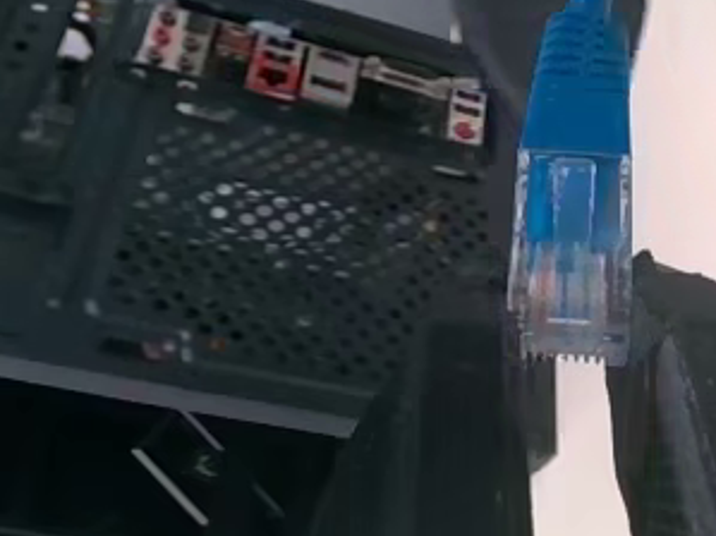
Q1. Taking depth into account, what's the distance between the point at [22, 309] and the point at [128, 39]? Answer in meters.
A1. 0.125 m or so.

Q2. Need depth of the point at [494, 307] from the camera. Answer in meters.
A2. 0.081 m, roughly.

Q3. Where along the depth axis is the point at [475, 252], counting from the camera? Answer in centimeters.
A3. I'd estimate 36.6 cm.

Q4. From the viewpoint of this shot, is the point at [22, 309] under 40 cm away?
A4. Yes.

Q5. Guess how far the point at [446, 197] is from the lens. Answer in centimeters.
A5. I'd estimate 38.0 cm.

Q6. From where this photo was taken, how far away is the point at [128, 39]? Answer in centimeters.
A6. The depth is 38.5 cm.

